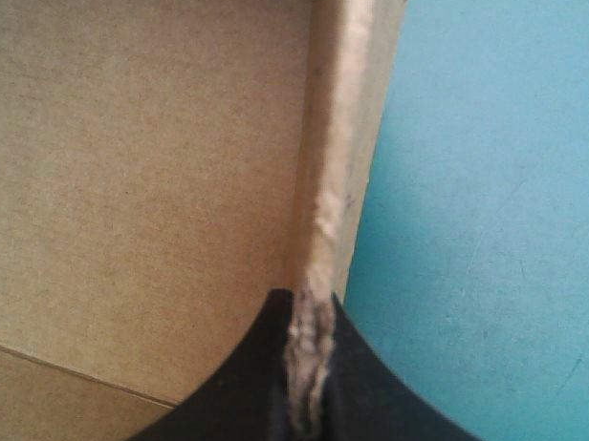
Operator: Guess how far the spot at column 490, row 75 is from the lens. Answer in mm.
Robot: 261 mm
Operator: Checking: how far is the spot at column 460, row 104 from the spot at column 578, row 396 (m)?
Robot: 0.169 m
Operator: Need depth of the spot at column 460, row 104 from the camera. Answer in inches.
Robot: 10.4 in
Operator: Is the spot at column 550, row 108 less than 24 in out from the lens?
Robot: yep
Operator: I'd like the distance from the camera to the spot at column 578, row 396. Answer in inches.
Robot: 10.1 in
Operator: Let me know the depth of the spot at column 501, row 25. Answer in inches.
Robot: 10.2 in
